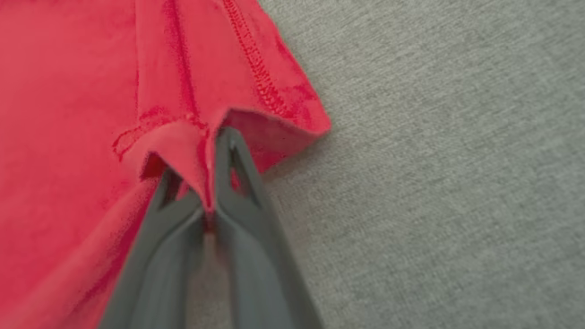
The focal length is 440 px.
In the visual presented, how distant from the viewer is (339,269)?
15.1cm

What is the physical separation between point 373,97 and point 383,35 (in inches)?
1.02

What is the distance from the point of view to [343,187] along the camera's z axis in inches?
6.20

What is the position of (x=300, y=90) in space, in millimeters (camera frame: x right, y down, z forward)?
(3, -28, 169)

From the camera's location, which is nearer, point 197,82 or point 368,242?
point 368,242

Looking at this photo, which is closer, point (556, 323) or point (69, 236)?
point (556, 323)

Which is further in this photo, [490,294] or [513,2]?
[513,2]

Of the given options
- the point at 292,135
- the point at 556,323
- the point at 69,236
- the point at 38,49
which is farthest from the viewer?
the point at 38,49

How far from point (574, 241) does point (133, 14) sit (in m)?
0.201

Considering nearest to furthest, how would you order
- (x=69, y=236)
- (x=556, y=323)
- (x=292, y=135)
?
(x=556, y=323) → (x=292, y=135) → (x=69, y=236)

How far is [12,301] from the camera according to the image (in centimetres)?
17.9

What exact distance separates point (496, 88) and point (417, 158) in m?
0.033

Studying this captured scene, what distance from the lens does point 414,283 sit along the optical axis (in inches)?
5.67

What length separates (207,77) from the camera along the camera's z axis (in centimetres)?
18.2

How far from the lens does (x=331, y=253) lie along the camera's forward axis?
15.3 cm

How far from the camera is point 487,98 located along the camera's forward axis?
0.154 metres

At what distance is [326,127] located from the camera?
16.4 cm

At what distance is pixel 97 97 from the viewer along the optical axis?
205 millimetres

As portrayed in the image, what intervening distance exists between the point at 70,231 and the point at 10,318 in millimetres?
41

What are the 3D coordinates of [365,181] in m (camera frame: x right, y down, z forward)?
(0.023, 0.005, 0.156)

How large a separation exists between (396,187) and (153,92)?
4.01 inches

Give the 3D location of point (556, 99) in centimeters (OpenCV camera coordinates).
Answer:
(7.7, -2.0, 14.8)

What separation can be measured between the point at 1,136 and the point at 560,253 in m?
0.247
